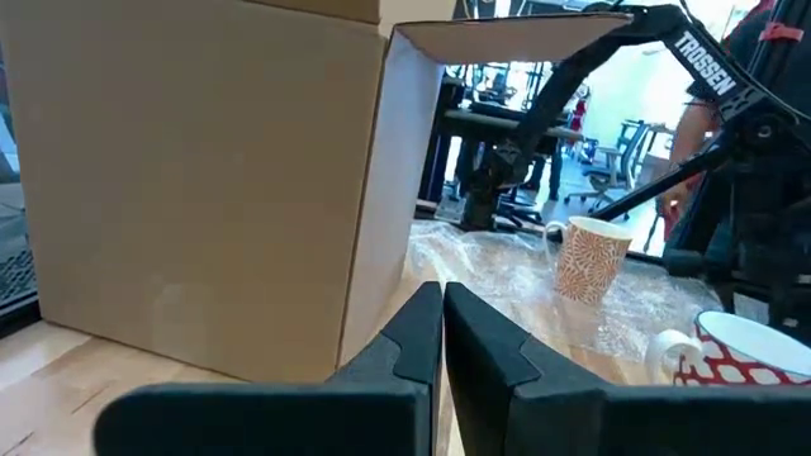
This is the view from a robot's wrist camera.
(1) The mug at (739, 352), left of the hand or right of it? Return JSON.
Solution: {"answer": "right"}
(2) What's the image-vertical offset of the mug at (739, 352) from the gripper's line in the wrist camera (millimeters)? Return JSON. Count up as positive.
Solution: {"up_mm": -144}
